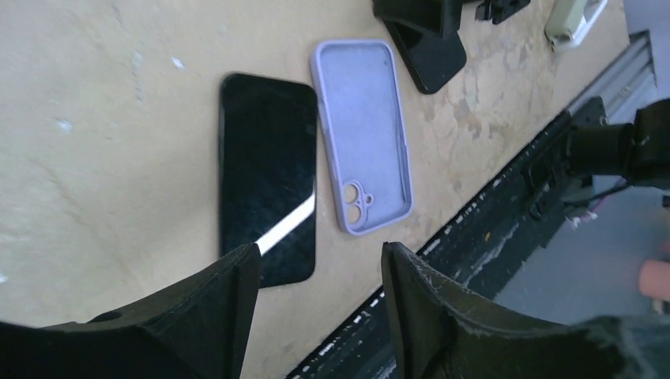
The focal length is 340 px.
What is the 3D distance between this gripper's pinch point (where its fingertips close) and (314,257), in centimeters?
11.2

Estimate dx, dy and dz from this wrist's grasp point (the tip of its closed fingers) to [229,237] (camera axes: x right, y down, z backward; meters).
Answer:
(-0.065, 0.004, -0.075)

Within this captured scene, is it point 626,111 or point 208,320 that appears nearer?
point 208,320

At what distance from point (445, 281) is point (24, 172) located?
0.213m

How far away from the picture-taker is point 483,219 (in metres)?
0.367

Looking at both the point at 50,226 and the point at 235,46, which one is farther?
the point at 235,46

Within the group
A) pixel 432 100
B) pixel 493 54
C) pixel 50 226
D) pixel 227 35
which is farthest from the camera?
pixel 493 54

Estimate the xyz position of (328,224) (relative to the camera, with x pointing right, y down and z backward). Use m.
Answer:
(-0.009, 0.025, -0.272)

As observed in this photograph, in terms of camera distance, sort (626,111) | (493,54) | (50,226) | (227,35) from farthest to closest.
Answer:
1. (626,111)
2. (493,54)
3. (227,35)
4. (50,226)

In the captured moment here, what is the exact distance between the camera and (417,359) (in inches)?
3.69

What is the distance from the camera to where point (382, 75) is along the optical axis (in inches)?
11.23

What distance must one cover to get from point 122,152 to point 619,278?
27.56 inches

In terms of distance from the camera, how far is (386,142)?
294mm

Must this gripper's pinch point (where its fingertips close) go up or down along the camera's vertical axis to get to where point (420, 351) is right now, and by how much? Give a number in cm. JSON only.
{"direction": "down", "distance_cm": 1.7}

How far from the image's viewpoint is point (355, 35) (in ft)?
0.894

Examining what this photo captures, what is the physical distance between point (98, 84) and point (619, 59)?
0.664 meters

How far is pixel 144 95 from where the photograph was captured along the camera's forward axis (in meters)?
0.201

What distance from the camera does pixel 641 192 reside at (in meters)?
0.574

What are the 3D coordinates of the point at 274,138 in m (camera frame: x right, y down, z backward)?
(-0.046, -0.038, -0.236)

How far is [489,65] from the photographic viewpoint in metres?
0.360

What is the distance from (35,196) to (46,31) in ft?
0.284

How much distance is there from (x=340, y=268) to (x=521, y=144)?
272 millimetres

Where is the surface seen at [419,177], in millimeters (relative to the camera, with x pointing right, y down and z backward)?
(75, -15, -320)

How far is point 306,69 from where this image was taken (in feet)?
0.831

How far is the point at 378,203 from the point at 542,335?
0.832 feet

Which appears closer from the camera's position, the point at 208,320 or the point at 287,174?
the point at 208,320

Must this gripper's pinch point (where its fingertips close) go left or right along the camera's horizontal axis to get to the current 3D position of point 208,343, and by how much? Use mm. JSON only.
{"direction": "left", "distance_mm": 28}
